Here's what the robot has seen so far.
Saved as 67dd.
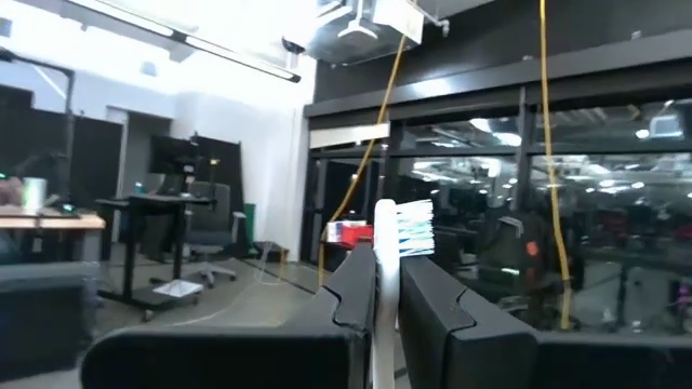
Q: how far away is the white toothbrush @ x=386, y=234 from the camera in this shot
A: The white toothbrush @ x=386, y=234 sits about 0.10 m away.
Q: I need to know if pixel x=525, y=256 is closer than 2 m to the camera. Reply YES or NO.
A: NO
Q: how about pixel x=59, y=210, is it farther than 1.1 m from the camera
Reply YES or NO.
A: YES
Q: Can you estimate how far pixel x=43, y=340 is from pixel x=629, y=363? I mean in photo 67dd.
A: roughly 2.65 m
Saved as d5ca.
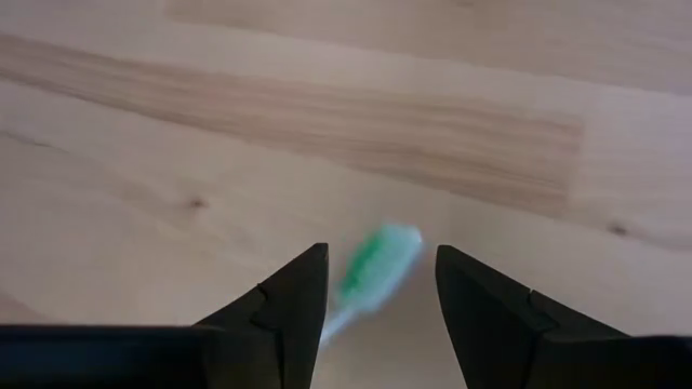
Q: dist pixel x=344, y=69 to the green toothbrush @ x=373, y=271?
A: roughly 0.08 m
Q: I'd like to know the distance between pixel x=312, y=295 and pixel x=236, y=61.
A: That's roughly 0.12 m.
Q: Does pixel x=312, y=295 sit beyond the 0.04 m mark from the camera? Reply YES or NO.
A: YES
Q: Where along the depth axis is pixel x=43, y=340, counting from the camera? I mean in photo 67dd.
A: Roughly 1.91 m from the viewpoint.
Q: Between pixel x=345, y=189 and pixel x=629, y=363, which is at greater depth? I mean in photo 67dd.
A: Pixel x=345, y=189 is farther.
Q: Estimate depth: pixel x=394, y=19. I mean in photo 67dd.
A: About 3.17 m from the camera.
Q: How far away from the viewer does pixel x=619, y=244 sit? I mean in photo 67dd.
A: Roughly 2.88 m.
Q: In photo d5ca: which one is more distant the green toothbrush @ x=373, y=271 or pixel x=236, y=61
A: That's pixel x=236, y=61.
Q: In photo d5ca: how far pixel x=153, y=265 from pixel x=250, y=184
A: Best guess: 0.05 m.
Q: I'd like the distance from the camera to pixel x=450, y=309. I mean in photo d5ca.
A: It's 0.09 m away.
